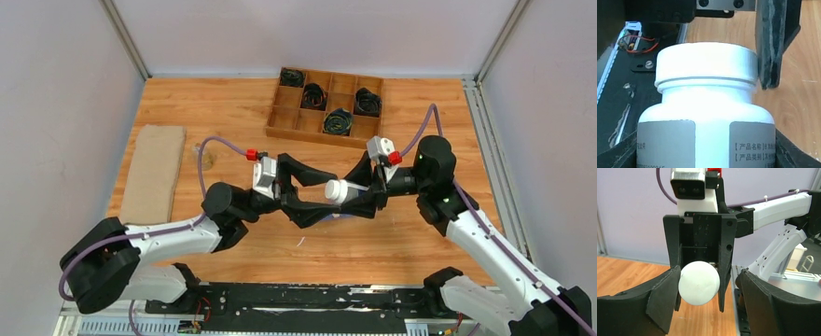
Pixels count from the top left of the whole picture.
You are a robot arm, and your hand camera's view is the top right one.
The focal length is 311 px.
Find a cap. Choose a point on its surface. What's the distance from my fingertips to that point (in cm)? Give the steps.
Where the fingertips would meet: pixel (709, 132), depth ~ 14.9 cm
Cap: pixel (704, 66), depth ~ 9.8 cm
Ahead = object depth - fingertip depth = 9.8 - 14.9 = -5.1 cm
Right of the fingertips ~ 0.1 cm
Down from the fingertips ~ -2.8 cm
Total distance = sqrt(ahead**2 + right**2 + down**2) = sqrt((-5.1)**2 + 0.1**2 + (-2.8)**2) = 5.8 cm
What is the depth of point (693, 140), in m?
0.090
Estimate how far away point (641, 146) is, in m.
0.102
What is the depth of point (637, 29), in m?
0.586
